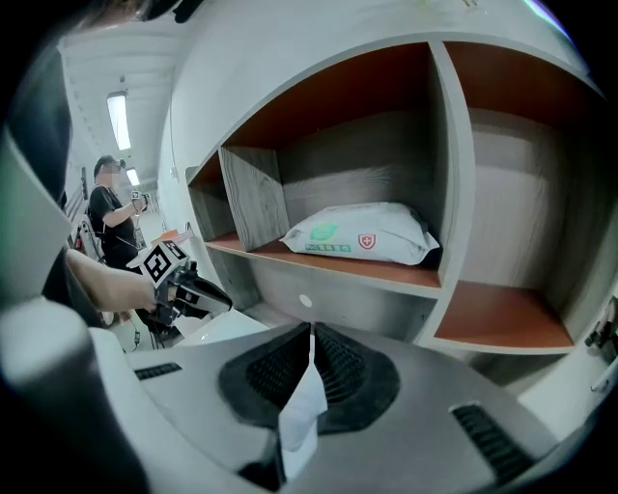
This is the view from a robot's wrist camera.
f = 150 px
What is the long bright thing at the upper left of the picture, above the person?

A ceiling light

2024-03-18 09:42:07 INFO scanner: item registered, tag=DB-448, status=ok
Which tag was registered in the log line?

The tag registered was DB-448.

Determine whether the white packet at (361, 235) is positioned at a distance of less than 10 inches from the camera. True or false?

true

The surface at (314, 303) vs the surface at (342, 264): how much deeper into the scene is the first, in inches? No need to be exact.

roughly 10 inches

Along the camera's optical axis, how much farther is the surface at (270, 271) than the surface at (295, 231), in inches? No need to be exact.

roughly 12 inches

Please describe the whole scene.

A gripper with black textured fingers holds a thin white item in front of a wall-mounted shelf unit with grey wood-look panels and reddish-brown surfaces. A white packet with green and red markings lies in one of the compartments. On the left, a person in dark clothes stands further back in a white room.

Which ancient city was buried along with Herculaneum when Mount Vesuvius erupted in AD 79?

Pompeii was buried along with Herculaneum in that eruption.

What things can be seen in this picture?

There is a shelf unit, a white packet, a gripper holding something white, a black-and-white square marker, a ceiling light and a person in dark clothes.

